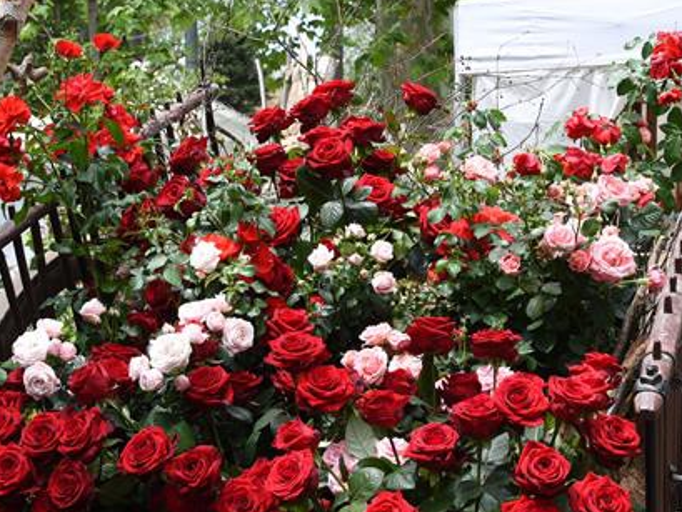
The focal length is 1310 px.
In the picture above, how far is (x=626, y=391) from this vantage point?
2184 millimetres

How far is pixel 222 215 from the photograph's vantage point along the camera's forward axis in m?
2.55

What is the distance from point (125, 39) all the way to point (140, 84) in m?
3.69

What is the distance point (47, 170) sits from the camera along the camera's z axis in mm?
2741

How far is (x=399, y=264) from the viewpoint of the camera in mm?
2890

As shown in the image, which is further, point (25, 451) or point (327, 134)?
point (327, 134)

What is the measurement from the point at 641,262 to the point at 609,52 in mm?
3972

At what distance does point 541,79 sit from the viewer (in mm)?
6872

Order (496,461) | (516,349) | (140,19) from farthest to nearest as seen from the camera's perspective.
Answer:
(140,19) > (516,349) > (496,461)

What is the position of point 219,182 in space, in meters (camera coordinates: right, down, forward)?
(-0.26, -0.16, 2.83)

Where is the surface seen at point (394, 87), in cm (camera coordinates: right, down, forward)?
(41, -129, 1002)

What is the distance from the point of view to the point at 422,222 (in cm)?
285

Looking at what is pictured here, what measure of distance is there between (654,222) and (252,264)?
1.06 m

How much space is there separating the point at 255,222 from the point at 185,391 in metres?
0.46

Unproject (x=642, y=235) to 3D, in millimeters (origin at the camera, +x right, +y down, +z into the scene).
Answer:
(694, -46, 2970)

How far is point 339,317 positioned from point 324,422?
42 cm

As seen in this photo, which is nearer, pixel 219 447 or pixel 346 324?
pixel 219 447

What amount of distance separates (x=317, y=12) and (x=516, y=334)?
6968mm

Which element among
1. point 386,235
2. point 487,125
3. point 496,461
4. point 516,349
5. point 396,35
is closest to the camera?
point 496,461

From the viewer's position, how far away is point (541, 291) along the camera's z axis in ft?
8.49

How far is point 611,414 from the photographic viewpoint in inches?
80.2

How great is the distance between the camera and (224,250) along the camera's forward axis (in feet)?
8.12

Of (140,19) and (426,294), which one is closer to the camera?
(426,294)
